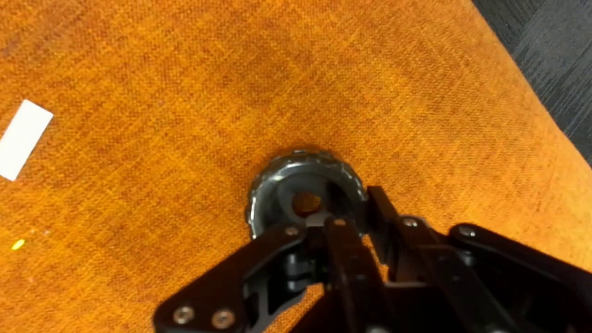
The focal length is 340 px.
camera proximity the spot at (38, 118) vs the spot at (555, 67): The spot at (38, 118)
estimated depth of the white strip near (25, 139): 166 mm
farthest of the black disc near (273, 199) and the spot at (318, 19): The spot at (318, 19)
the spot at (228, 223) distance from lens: 194 mm
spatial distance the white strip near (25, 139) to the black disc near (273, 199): 124 mm
